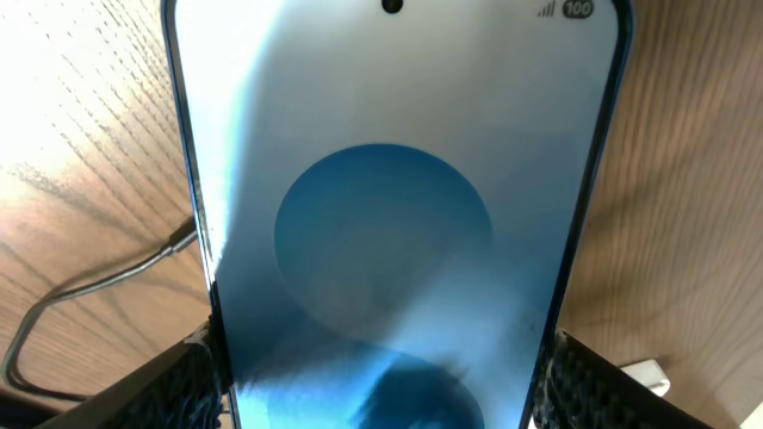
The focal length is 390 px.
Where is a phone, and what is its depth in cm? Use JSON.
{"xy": [396, 119], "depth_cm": 6.9}
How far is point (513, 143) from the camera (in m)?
0.071
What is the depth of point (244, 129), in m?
0.070
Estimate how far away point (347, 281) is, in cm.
8.2
